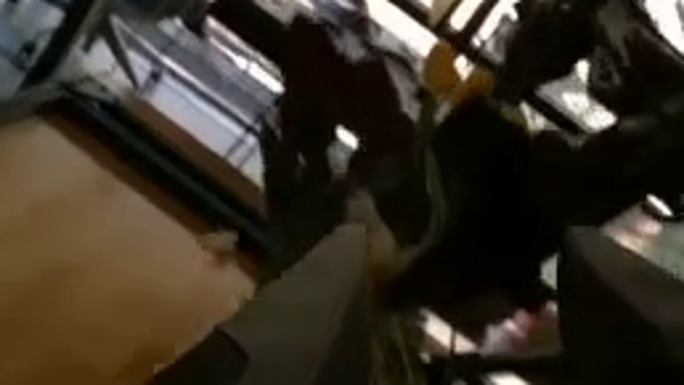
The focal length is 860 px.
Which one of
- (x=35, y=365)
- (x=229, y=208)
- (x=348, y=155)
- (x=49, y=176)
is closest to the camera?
(x=348, y=155)

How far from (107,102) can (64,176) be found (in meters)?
0.181

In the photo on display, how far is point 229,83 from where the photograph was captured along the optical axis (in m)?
3.460

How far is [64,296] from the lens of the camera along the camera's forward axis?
2.263ft

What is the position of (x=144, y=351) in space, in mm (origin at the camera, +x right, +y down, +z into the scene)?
(-156, 125, 697)

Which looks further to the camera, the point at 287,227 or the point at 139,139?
the point at 139,139

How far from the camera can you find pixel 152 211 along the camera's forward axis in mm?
890

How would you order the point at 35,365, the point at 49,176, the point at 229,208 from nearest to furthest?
1. the point at 35,365
2. the point at 49,176
3. the point at 229,208

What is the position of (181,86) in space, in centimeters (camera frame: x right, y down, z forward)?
(-65.1, -43.5, 349.9)

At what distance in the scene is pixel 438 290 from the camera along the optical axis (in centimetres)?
48.9

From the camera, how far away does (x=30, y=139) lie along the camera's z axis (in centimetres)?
84.9

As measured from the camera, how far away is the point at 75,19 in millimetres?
2514

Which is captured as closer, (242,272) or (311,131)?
(311,131)

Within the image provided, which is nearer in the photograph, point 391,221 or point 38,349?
point 391,221

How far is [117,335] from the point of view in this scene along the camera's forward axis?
0.691m

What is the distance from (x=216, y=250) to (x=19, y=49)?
253.2cm

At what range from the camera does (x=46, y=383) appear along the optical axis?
1.973ft

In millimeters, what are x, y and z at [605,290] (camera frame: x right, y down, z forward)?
(27, 10, 89)

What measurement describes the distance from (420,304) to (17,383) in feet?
0.927

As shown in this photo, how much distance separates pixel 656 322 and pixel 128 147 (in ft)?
2.979

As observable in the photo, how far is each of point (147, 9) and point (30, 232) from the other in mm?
2657

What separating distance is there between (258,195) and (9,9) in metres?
2.696

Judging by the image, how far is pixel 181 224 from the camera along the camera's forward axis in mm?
900
